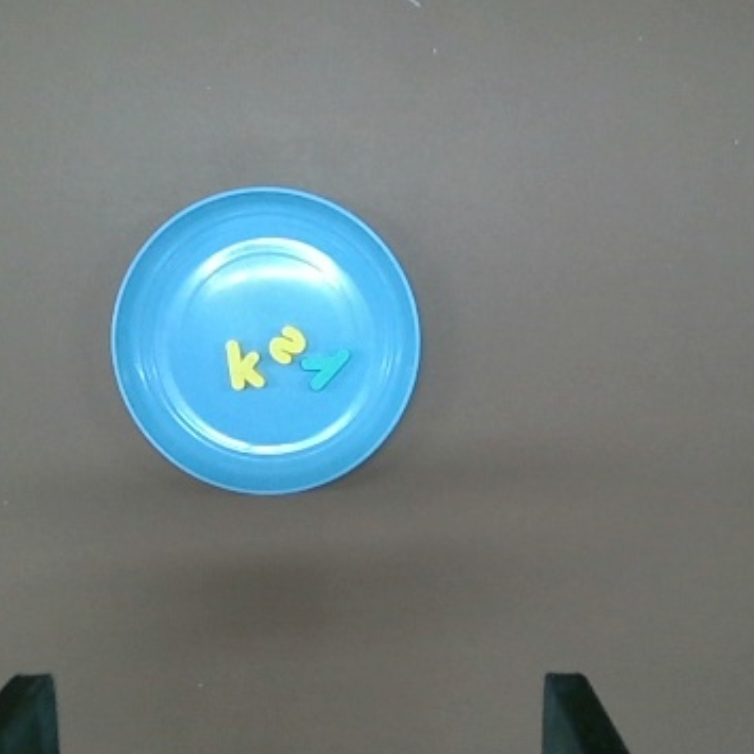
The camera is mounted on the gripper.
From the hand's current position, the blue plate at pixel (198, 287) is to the left.
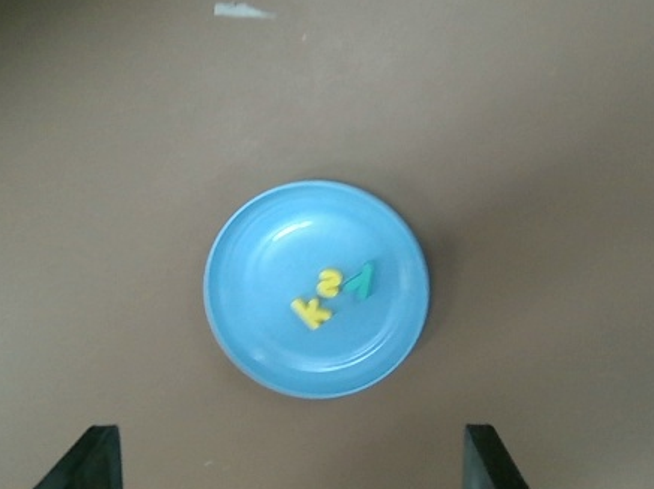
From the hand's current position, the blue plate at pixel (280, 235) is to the left.
